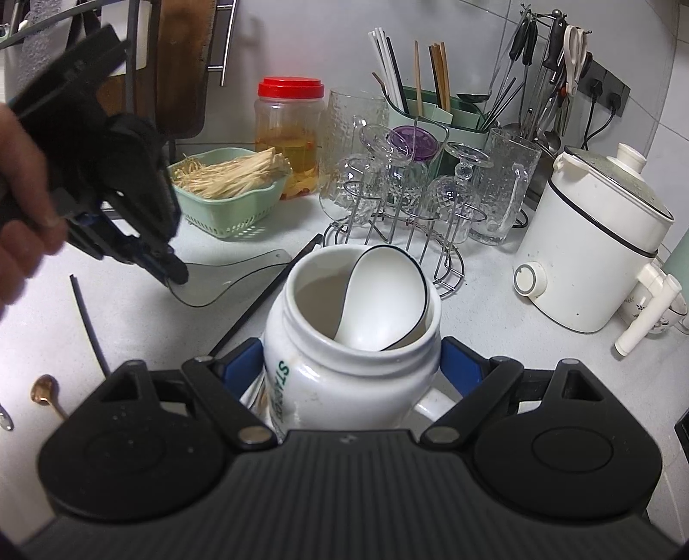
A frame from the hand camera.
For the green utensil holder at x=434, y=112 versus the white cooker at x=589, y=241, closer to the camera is the white cooker.
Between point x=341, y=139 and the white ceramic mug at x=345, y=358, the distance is 36.0 cm.
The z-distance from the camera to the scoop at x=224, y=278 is 29.7 cm.
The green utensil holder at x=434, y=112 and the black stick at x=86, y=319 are 50.5 cm apart.
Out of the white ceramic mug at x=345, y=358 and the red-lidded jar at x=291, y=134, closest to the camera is the white ceramic mug.
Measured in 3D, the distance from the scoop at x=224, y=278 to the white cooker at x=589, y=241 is 36.9 cm.
